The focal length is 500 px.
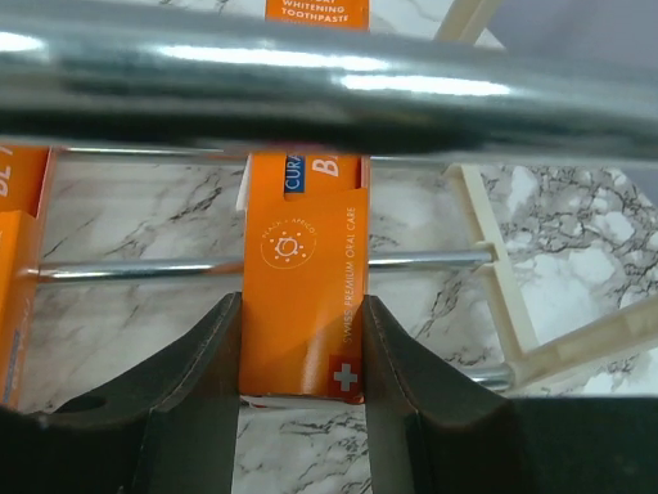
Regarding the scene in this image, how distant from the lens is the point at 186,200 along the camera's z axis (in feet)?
0.800

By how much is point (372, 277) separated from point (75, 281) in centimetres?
13.5

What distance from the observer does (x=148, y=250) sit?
0.745ft

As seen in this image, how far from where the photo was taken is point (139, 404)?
0.072m

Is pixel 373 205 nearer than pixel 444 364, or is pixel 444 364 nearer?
pixel 444 364

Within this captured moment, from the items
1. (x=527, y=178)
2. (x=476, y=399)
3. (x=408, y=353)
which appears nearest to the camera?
(x=476, y=399)

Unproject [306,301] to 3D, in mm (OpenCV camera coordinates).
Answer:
(-6, 15, 138)

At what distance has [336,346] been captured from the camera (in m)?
0.134

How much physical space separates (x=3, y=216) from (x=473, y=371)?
18.6 cm

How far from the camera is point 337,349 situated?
13.4cm

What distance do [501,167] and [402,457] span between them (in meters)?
0.283

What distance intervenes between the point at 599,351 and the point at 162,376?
0.511 feet

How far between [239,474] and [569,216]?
0.811 feet

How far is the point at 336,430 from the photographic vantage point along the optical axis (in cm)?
21.4

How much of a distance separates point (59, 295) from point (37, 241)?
0.139 feet

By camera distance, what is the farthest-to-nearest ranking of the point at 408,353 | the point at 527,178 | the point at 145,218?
1. the point at 527,178
2. the point at 145,218
3. the point at 408,353

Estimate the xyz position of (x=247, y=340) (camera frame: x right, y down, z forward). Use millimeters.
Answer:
(-20, 23, 124)

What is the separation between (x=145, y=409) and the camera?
68 mm

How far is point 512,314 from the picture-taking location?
22.7cm

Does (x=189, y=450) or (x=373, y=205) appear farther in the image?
(x=373, y=205)

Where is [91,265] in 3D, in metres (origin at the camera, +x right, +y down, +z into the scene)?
(-0.088, 0.007, 0.187)

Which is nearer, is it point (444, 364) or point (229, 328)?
point (444, 364)

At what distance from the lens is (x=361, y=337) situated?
0.135 meters
